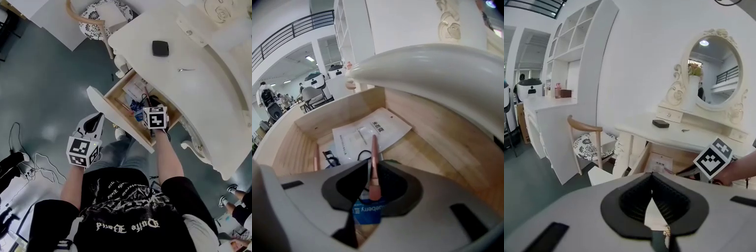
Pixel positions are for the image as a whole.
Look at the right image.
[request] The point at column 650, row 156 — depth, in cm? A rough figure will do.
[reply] approx. 37 cm
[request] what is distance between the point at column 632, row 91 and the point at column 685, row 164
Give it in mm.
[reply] approx. 683 mm
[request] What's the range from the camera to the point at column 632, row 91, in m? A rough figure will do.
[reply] approx. 0.76 m
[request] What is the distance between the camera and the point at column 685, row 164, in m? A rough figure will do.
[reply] approx. 0.34 m
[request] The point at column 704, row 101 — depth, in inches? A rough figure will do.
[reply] approx. 20 in
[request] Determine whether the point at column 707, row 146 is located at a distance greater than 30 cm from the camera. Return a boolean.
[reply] false
